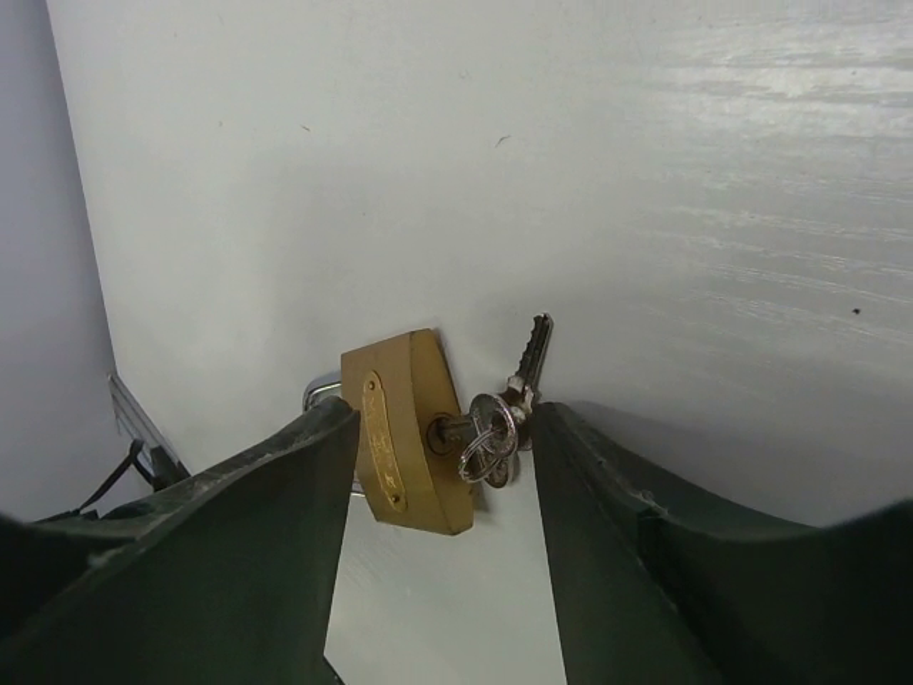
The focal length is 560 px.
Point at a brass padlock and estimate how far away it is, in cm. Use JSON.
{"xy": [397, 381], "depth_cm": 18.3}
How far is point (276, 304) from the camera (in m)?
0.277
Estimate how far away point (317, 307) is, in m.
0.245
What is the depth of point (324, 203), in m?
0.223
